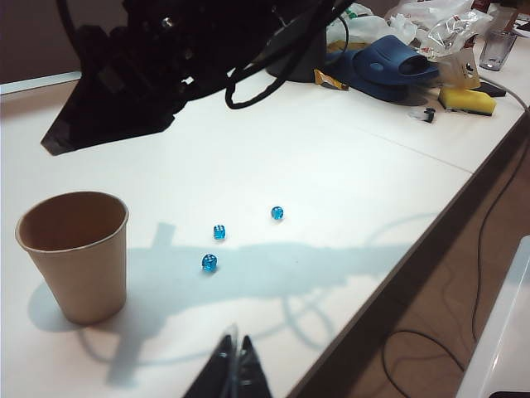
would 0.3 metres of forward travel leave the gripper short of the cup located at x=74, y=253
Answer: No
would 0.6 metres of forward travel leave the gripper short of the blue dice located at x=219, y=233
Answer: No
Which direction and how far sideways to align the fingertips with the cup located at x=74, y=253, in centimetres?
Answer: 12.7 centimetres to the left
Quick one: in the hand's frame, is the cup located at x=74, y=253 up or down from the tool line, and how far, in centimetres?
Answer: 7.8 centimetres down
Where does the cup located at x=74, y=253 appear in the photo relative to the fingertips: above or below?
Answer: Above
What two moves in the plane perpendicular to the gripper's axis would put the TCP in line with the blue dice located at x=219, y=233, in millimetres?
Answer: 52 millimetres to the left and 156 millimetres down
